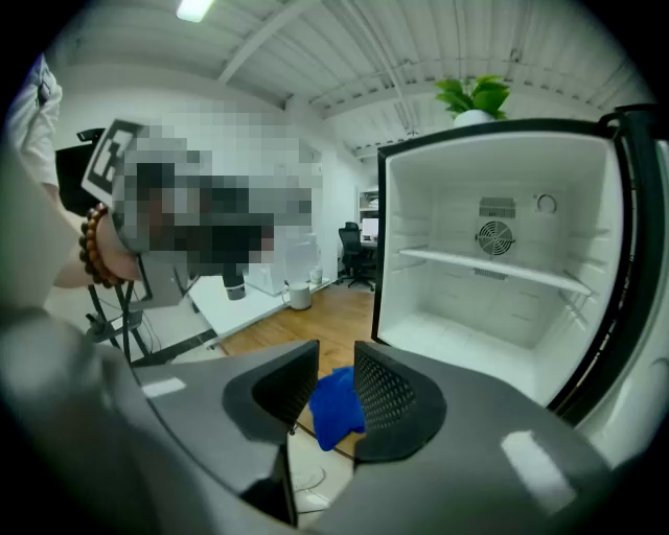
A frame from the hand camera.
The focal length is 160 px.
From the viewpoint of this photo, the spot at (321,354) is 15.4 inches away.
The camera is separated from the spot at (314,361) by 3.8 inches.
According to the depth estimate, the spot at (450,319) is 16.1 inches from the camera.
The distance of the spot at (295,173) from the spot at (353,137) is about 76.4 inches.
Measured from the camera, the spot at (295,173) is 72.6 inches away.
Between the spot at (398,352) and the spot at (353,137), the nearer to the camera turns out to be the spot at (398,352).
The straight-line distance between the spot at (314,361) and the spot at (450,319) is 19.1 inches.
